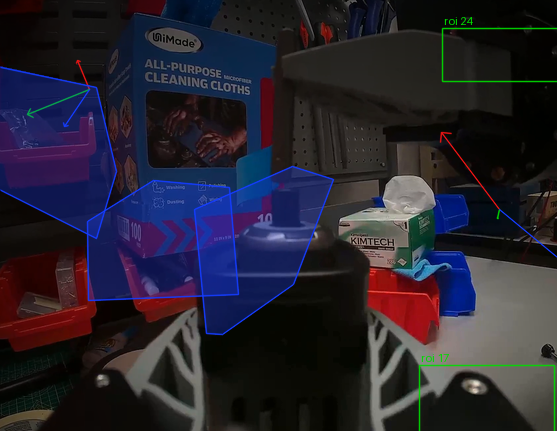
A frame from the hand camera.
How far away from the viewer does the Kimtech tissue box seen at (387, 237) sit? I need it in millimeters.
approx. 464 mm
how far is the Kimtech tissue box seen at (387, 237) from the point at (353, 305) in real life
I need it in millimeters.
approx. 394 mm
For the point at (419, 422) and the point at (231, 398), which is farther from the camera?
the point at (231, 398)
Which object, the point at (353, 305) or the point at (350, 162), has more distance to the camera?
the point at (350, 162)
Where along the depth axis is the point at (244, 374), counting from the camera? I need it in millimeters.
approx. 93 mm
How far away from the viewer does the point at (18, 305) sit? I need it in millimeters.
approx. 330 mm
